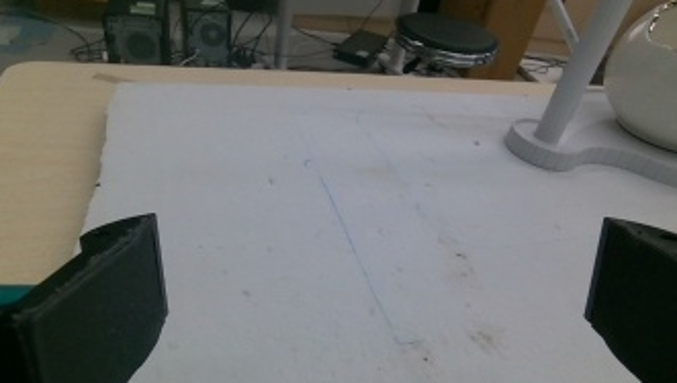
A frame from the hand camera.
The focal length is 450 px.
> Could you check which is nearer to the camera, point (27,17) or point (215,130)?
point (215,130)
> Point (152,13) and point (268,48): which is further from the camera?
point (268,48)
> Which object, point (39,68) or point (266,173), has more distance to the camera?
point (39,68)
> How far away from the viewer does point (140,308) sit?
roughly 7.7 cm
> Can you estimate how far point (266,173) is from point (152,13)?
roughly 133.1 cm
